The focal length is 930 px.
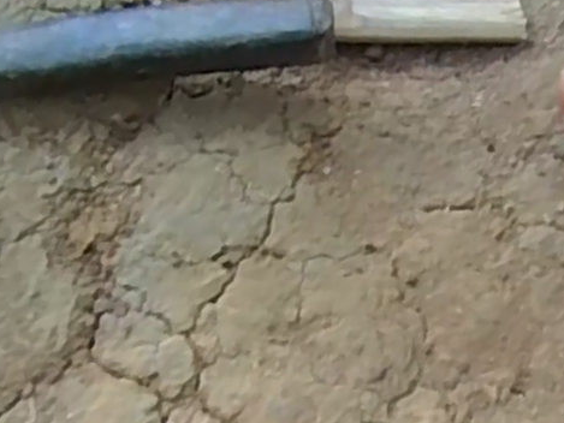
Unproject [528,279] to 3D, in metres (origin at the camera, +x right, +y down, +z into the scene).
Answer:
(0.121, 0.034, 0.461)

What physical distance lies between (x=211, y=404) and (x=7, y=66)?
0.19 metres

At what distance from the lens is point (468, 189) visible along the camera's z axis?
19.03 inches

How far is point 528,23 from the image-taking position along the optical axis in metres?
0.52

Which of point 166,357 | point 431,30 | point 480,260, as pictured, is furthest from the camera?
point 431,30

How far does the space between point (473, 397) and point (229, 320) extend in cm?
11.9

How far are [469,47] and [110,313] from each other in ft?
0.82

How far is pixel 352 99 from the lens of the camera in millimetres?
504

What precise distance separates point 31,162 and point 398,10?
0.21 m

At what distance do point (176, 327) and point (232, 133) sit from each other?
110 mm

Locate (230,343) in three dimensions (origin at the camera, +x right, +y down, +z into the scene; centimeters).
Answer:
(-2.4, 6.0, 42.6)

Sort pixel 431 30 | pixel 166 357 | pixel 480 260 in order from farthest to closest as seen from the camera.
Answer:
pixel 431 30
pixel 480 260
pixel 166 357

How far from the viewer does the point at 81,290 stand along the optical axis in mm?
436

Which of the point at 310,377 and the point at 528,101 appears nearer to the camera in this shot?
the point at 310,377

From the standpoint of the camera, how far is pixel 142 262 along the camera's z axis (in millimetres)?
441

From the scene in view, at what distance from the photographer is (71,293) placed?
1.430 feet

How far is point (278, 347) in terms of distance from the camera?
42.9 cm

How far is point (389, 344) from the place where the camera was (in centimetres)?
43.5

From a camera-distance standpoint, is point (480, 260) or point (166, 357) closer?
point (166, 357)

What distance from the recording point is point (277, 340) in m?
0.43

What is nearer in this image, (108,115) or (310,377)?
(310,377)

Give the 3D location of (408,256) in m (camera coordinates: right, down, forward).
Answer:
(0.063, 0.023, 0.465)

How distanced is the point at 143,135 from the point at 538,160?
20.6cm
